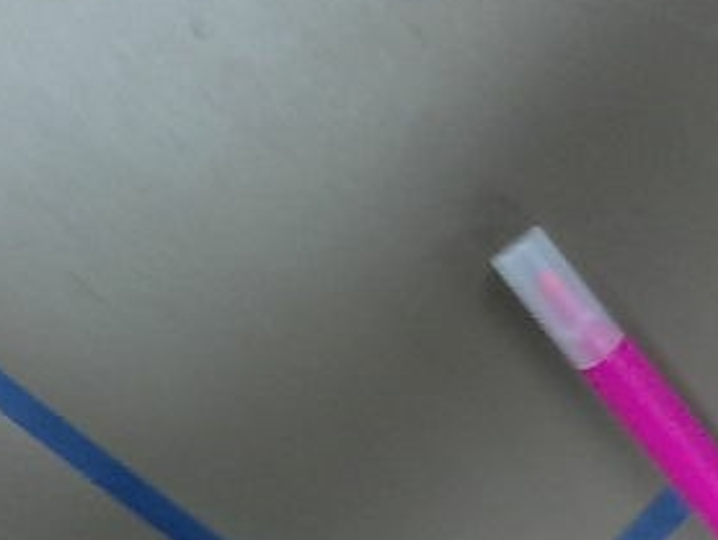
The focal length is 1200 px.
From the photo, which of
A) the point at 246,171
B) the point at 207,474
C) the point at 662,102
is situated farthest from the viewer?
the point at 207,474

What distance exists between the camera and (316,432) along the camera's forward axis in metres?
0.333

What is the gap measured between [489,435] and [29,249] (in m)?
0.135

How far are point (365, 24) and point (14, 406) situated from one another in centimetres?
14.7

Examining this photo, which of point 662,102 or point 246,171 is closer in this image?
point 662,102

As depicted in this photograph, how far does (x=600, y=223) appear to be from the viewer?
30.5cm

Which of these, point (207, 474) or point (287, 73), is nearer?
point (287, 73)

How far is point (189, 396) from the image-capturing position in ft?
1.104

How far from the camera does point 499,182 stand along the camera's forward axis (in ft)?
1.007

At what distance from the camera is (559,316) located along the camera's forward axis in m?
0.301

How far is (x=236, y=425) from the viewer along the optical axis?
33.6 centimetres

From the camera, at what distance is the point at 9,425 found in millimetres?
347

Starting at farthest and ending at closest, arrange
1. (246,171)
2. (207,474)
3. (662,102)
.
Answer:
(207,474) → (246,171) → (662,102)

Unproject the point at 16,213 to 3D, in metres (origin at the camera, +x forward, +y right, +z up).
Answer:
(0.331, -0.092, 0.016)

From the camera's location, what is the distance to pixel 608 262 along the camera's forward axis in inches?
12.10

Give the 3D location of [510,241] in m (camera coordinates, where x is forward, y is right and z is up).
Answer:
(0.311, 0.039, 0.007)

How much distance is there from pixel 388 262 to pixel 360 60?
0.053 meters

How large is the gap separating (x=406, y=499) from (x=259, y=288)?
0.234 feet

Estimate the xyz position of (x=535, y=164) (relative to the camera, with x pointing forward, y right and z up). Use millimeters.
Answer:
(304, 45, 27)

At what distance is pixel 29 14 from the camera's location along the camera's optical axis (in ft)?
1.040

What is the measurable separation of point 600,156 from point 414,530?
11.6 cm

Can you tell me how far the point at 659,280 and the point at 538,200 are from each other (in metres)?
0.038
